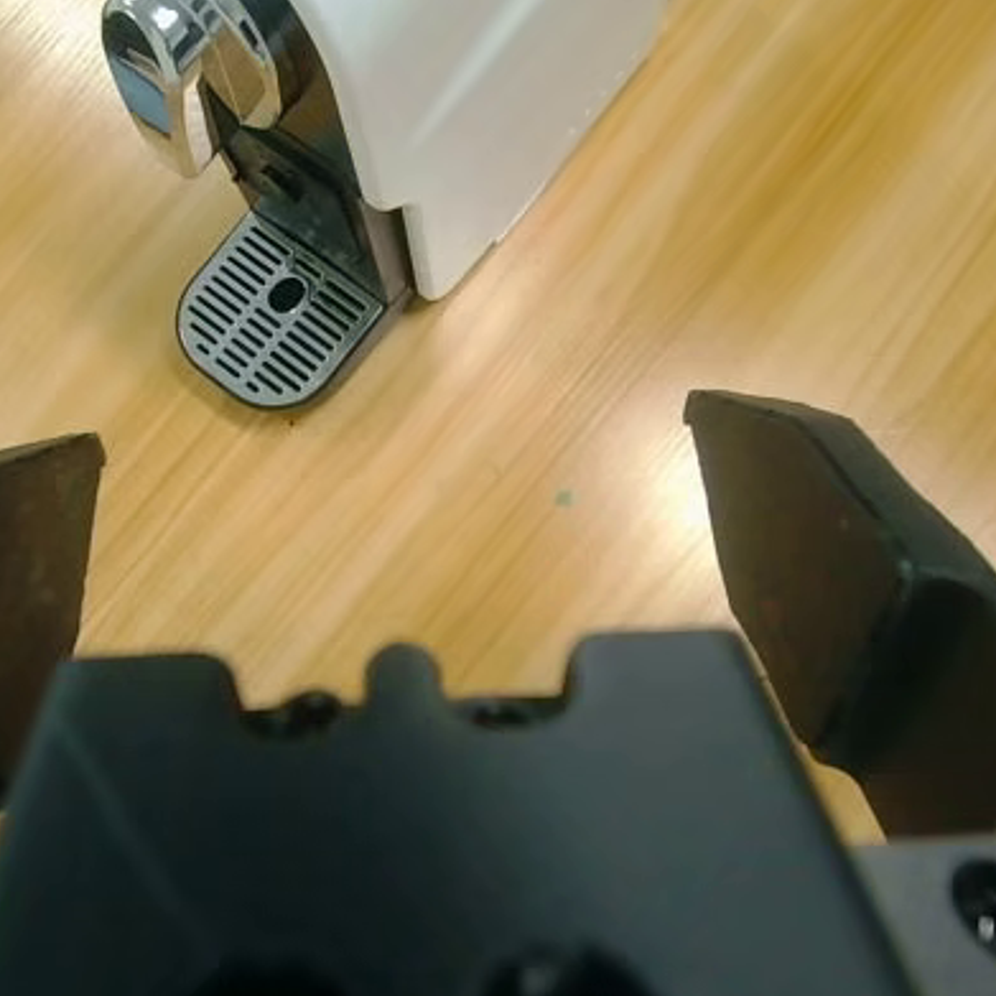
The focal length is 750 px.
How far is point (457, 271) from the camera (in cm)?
35.1
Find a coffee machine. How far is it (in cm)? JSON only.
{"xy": [391, 19], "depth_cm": 19.5}
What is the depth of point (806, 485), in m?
0.091
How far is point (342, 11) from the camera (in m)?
0.182
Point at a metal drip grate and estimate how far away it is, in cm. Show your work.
Pixel: (271, 322)
Edges: (202, 269), (338, 371)
Size in the image = √((338 − 202)² + (371 − 269)²) = 170 px
Actual size ≈ 8.3 cm
Depth = focal length × actual size / size in the image = 750 × 8.3 / 170 = 36.6 cm
